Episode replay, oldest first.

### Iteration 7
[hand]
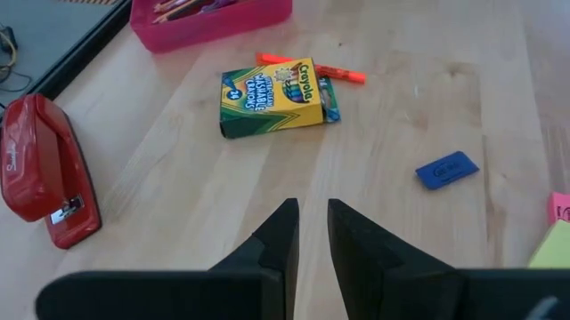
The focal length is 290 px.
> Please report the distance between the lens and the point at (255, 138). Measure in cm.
roughly 28.7 cm
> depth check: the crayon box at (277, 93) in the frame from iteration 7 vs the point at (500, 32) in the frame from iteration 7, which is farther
the point at (500, 32) in the frame from iteration 7
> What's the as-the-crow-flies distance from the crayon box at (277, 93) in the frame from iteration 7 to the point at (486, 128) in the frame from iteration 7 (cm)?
roughly 19.4 cm

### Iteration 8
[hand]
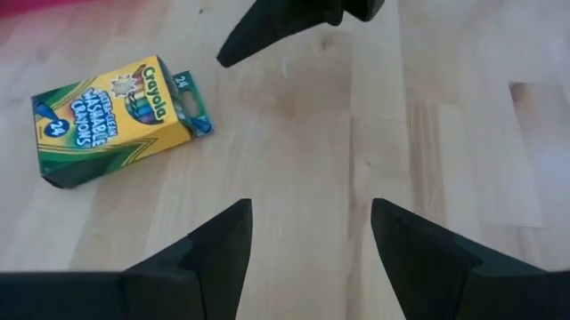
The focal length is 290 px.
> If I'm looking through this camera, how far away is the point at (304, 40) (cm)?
roughly 27.6 cm
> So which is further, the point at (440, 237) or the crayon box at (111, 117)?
the crayon box at (111, 117)
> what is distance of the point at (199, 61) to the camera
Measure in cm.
roughly 26.4 cm
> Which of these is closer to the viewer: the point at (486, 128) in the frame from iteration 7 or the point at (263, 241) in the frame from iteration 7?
the point at (263, 241) in the frame from iteration 7

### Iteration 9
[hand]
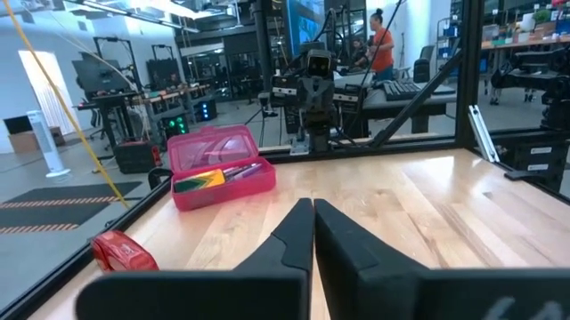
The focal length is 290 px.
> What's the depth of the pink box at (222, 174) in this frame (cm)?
roughly 62.0 cm
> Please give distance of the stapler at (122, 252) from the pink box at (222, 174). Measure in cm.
roughly 30.0 cm
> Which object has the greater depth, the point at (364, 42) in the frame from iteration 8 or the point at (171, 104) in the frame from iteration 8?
the point at (364, 42) in the frame from iteration 8
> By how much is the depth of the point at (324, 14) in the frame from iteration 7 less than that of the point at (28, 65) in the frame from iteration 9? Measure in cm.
445.7 cm
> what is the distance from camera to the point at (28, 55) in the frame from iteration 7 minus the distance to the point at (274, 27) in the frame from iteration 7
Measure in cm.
roughly 162.4 cm
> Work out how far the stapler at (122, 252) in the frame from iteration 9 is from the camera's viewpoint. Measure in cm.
roughly 33.6 cm
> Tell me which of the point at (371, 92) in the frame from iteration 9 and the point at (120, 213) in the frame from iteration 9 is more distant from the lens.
the point at (120, 213) in the frame from iteration 9
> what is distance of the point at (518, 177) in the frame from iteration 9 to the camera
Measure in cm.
roughly 51.4 cm
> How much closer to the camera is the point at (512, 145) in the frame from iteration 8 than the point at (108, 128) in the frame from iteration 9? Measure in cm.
350.5 cm
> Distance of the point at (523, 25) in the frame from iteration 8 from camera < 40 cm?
yes
